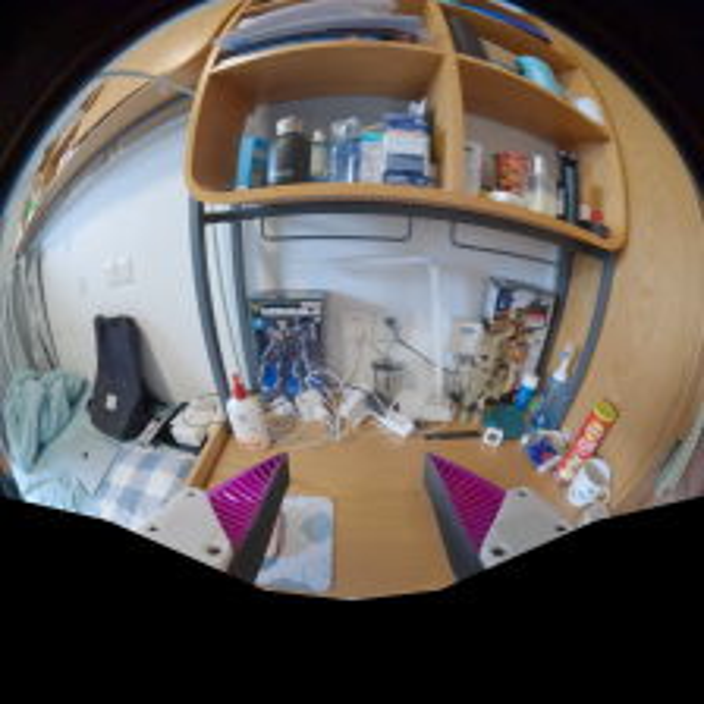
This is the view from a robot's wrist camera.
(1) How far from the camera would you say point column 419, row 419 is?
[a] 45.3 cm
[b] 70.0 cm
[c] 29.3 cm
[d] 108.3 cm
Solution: [b] 70.0 cm
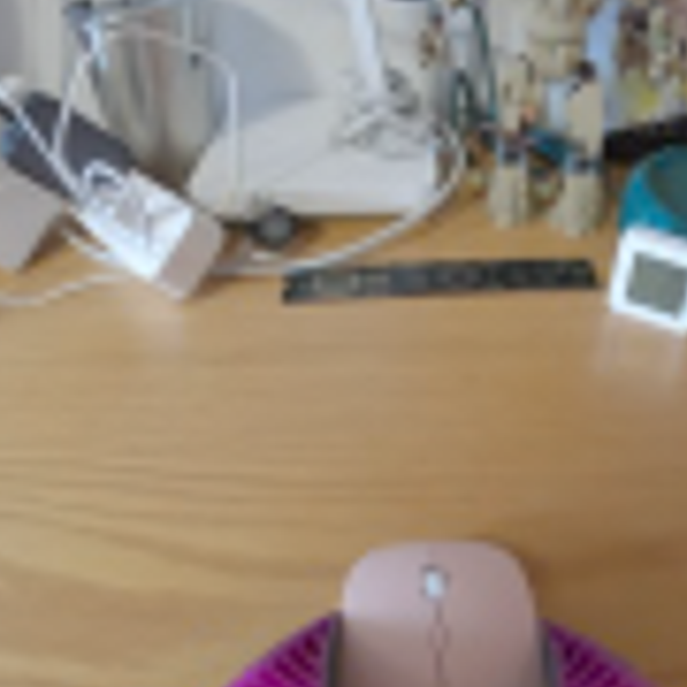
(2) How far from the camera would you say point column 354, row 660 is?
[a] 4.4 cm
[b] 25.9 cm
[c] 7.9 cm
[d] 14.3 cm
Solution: [d] 14.3 cm
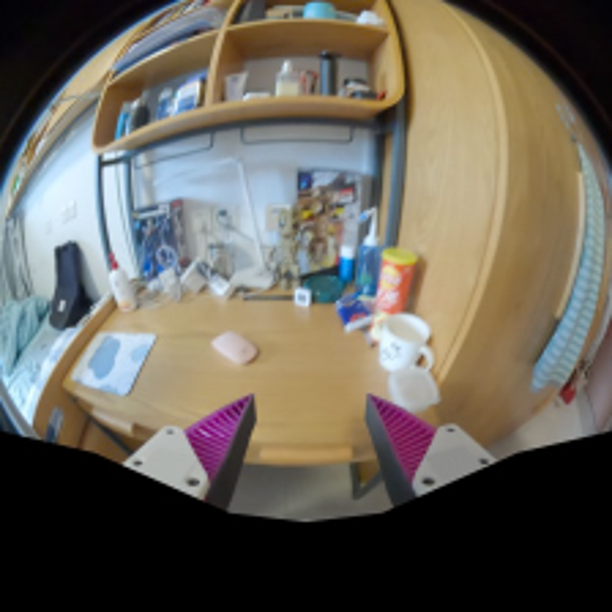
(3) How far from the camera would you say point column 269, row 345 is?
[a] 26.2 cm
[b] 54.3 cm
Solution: [b] 54.3 cm
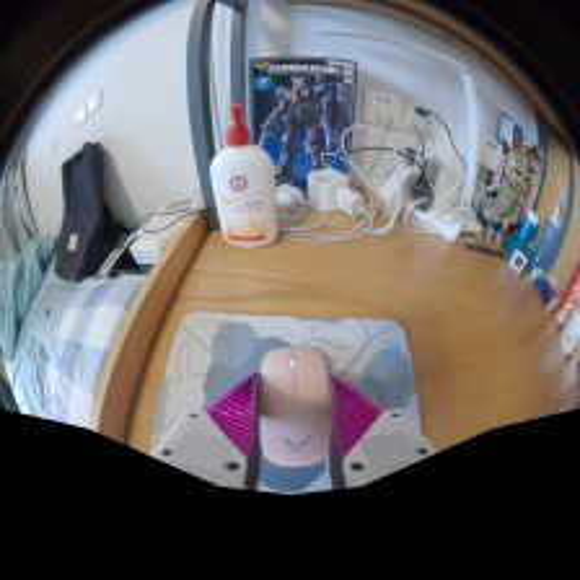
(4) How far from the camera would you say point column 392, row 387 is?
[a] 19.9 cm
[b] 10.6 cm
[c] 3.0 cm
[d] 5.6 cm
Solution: [a] 19.9 cm
